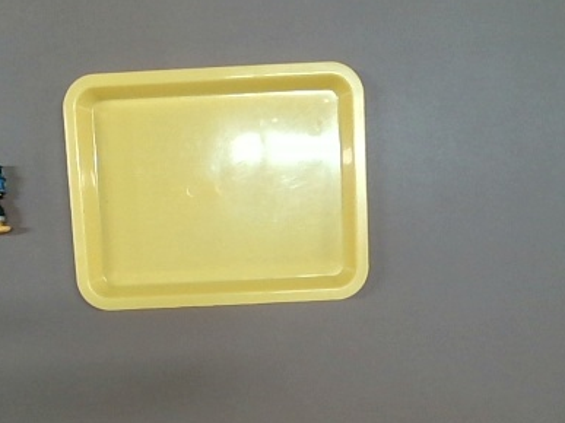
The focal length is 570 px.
Can you tell whether the yellow tray is broader than 7 inches? Yes.
